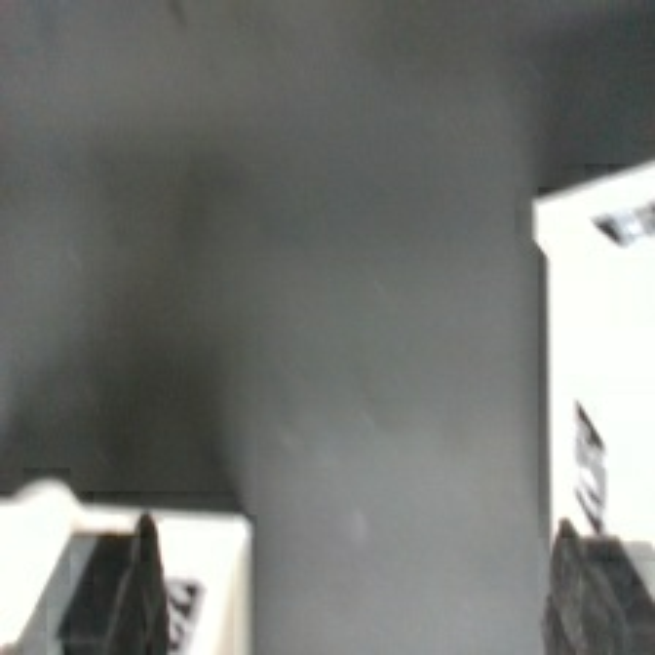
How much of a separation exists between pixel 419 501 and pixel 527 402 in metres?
0.042

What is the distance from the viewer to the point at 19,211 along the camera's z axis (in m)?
0.153

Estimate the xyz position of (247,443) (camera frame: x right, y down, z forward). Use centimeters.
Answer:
(-3.0, 2.4, 16.5)

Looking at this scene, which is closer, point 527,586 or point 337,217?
point 337,217

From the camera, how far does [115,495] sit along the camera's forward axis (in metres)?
0.171

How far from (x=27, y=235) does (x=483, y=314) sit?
0.500 feet

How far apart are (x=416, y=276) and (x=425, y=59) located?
0.125 feet

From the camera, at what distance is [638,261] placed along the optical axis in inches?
4.63

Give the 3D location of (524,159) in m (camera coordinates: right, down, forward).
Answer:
(0.060, -0.028, 0.144)

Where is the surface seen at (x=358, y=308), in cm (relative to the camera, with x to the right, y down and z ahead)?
(0.9, -0.3, 15.4)

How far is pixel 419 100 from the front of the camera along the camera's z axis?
0.142m

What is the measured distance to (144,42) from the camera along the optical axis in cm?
14.2

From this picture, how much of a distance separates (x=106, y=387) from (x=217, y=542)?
0.163ft

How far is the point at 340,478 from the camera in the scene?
0.545 ft

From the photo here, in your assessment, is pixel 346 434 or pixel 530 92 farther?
pixel 346 434

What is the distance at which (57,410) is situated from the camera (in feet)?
0.543

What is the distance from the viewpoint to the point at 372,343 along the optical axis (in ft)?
0.513

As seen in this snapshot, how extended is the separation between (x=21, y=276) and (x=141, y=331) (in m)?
0.041

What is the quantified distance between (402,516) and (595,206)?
0.279 feet

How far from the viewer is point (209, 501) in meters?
0.170

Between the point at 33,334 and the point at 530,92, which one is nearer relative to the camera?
the point at 530,92
